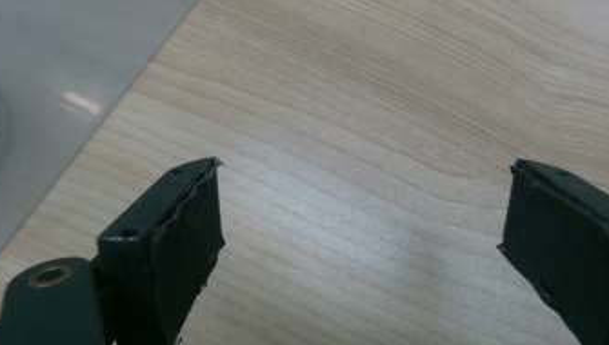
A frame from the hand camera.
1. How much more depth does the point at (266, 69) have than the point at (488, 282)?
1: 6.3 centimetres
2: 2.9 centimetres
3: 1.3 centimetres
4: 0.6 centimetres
2
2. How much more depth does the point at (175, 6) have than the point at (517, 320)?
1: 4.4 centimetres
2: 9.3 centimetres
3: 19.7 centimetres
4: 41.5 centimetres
1
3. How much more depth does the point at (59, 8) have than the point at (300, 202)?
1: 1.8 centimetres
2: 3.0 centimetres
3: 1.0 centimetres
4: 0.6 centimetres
2
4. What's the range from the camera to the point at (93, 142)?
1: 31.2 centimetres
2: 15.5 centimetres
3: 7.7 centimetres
2
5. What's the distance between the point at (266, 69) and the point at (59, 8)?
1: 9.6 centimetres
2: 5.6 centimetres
1
